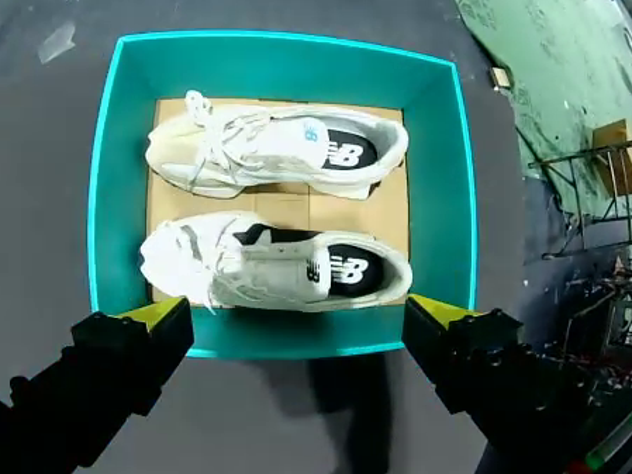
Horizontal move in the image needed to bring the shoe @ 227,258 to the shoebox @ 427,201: right.
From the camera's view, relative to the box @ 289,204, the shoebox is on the right.
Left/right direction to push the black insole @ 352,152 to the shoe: left.
